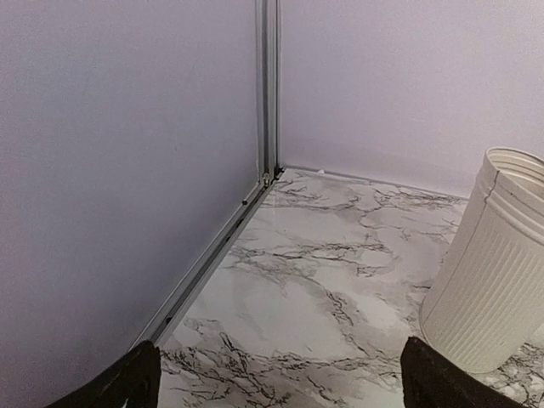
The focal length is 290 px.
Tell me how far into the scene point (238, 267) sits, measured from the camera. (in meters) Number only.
0.289
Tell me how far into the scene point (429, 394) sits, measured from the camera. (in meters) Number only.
0.070
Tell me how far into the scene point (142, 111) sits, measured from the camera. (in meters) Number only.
0.222
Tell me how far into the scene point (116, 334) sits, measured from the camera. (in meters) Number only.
0.222
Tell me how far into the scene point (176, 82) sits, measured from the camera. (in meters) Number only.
0.256
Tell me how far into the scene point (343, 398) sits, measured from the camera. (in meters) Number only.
0.174
